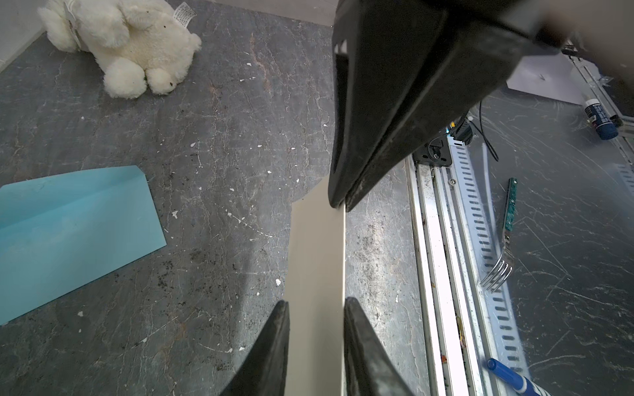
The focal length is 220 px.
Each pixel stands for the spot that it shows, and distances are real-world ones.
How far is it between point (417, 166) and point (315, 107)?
0.717 feet

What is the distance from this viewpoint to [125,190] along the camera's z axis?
0.311m

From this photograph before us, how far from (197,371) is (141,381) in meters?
0.054

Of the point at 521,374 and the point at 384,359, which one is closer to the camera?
the point at 384,359

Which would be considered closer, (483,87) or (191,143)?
(483,87)

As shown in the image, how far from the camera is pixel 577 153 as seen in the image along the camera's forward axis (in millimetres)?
469

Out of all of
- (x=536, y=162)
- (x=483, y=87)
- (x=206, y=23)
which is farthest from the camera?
(x=206, y=23)

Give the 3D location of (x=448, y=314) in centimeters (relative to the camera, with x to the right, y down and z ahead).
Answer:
(18.0, 16.1, 30.1)

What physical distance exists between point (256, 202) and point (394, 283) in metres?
0.225

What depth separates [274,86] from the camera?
43.9cm

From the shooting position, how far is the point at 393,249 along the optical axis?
0.329 meters

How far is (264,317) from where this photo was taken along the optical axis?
27.0 centimetres

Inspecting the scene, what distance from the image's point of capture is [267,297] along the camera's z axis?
27.9 centimetres

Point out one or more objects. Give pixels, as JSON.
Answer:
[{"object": "letter", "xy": [316, 256]}]

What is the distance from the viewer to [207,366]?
24.3cm

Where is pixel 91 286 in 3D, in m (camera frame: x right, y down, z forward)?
(-0.264, 0.109, 0.260)

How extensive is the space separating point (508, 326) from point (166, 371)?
42.8 cm

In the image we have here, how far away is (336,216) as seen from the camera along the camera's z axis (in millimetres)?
113
